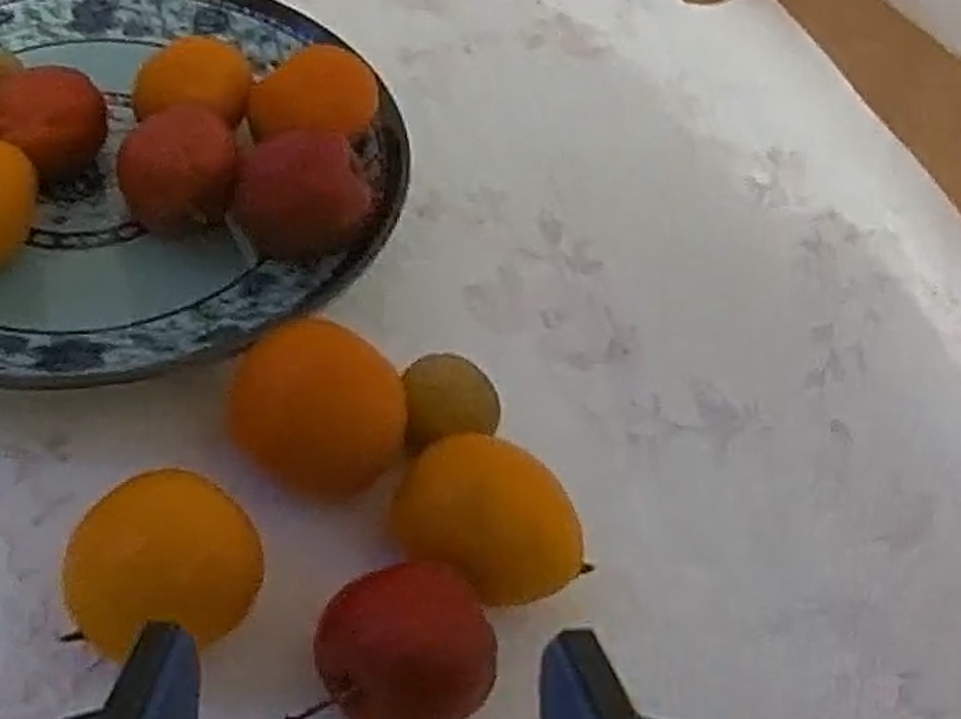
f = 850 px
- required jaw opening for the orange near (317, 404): 1.4 in
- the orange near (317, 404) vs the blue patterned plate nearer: the orange
